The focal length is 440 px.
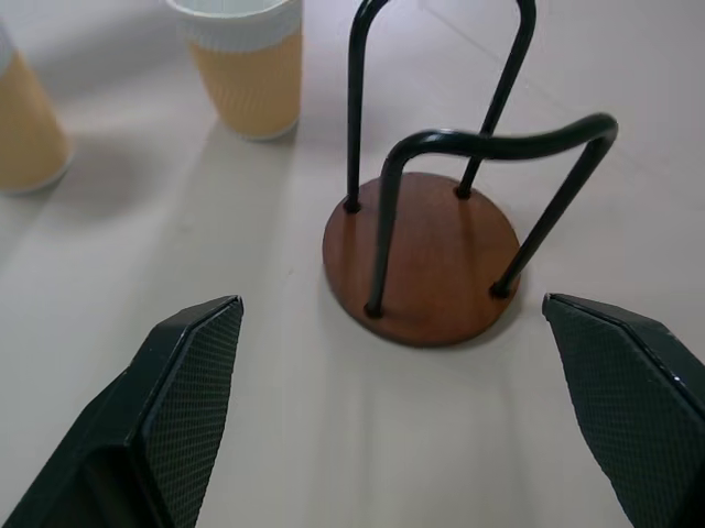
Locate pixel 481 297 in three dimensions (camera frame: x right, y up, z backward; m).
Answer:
(0.069, -0.019, -0.224)

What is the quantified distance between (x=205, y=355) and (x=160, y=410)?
18 millimetres

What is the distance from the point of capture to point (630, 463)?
7.0 centimetres

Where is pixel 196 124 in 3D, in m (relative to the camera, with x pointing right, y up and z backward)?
(-0.099, 0.090, -0.286)

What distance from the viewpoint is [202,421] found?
0.075 m

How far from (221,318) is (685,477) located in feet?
0.264

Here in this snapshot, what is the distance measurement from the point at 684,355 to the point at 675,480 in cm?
1.9

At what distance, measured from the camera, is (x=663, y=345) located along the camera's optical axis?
0.229 feet

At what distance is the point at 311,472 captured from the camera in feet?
0.604

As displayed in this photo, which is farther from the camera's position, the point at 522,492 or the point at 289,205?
the point at 289,205

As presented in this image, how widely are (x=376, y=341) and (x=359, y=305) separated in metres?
0.020

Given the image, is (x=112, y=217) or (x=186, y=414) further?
(x=112, y=217)

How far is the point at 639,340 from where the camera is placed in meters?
0.072

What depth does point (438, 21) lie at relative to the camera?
355mm

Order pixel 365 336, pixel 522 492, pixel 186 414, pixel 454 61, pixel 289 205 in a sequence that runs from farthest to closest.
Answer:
1. pixel 454 61
2. pixel 289 205
3. pixel 365 336
4. pixel 522 492
5. pixel 186 414

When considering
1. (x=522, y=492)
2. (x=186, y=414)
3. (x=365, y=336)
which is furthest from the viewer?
(x=365, y=336)

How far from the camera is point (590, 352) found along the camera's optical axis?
83 millimetres

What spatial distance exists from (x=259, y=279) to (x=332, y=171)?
0.280ft

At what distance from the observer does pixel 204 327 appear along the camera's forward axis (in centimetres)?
7.9

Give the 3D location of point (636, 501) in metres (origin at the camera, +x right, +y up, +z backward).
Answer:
(0.046, -0.038, -0.069)

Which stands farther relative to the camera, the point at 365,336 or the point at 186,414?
the point at 365,336

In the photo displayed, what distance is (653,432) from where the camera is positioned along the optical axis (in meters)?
0.065

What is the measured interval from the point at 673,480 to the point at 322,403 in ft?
0.503
